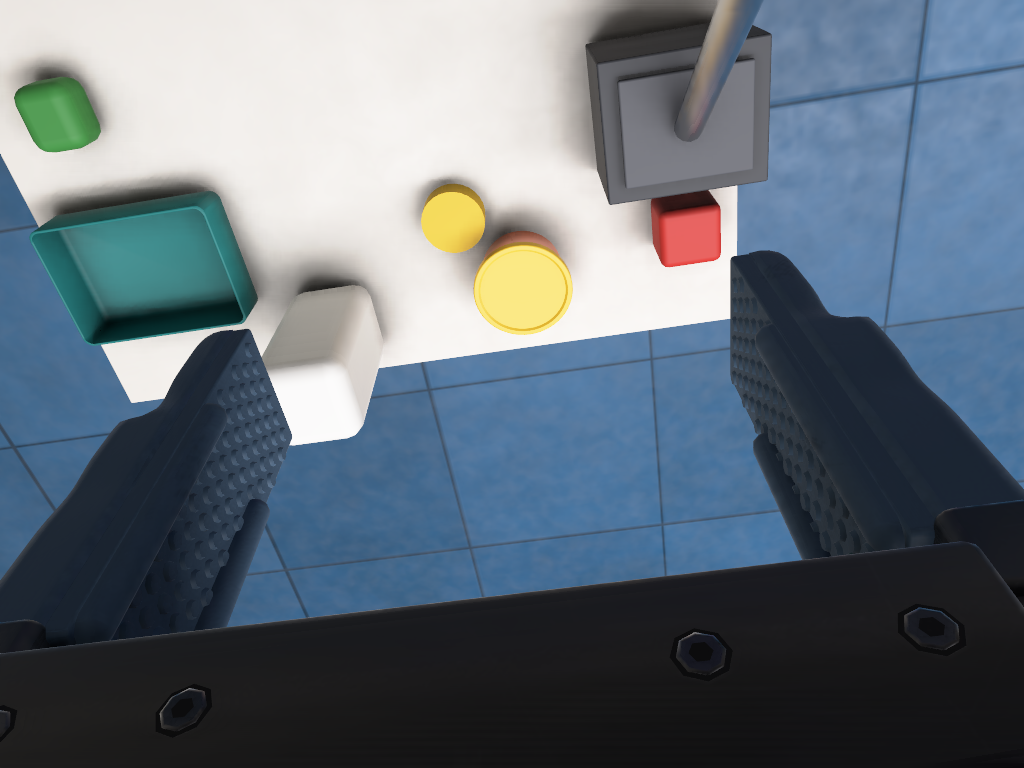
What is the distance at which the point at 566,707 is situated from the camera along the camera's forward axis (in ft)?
0.188

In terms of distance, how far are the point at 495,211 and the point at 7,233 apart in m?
1.207

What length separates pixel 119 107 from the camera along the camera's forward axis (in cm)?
71.0

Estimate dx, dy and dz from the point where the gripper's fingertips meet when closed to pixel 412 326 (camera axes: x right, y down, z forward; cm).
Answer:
(-10.9, -5.8, 68.7)

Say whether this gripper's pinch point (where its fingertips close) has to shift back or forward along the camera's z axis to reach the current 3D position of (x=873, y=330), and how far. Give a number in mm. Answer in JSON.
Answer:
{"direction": "back", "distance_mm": 42}

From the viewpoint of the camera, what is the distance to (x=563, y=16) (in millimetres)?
670

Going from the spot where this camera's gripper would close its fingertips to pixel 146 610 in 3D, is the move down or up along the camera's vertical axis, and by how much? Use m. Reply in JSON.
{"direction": "down", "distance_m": 0.037}

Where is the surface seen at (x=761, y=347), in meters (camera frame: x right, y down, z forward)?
(0.039, -0.006, 0.117)

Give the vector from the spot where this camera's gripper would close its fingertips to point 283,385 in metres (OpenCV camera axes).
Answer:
(-0.202, 0.008, 0.515)

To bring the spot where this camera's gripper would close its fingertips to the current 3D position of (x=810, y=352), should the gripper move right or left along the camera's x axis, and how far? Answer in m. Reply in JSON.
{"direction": "right", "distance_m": 0.048}

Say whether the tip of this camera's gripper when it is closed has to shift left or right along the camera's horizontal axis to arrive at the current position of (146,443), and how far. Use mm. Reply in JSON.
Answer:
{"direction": "left", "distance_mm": 54}

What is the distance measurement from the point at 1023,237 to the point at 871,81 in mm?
483

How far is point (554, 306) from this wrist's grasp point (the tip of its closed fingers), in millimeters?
615

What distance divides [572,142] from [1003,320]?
1317 mm

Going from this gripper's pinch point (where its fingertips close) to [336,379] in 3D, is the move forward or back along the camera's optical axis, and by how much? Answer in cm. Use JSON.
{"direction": "forward", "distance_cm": 51.6}

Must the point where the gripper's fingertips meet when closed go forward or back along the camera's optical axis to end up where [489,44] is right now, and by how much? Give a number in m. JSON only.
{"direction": "forward", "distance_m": 0.529}

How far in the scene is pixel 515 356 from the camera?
1.629m

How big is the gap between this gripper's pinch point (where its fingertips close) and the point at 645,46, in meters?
0.559

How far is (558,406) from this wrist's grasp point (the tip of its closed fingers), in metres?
1.553

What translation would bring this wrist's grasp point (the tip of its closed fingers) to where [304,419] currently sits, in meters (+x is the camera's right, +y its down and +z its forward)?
(-0.189, 0.039, 0.535)
